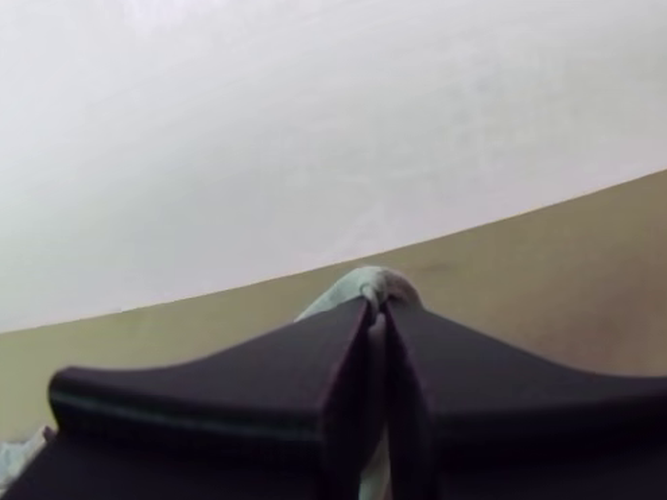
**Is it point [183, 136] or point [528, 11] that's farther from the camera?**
Point [183, 136].

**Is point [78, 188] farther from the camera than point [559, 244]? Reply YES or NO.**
YES.

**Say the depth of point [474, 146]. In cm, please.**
Approx. 37.1 centimetres.

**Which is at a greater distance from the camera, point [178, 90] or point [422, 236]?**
Point [422, 236].

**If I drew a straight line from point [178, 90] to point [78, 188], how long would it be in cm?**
Approx. 15.5 centimetres.

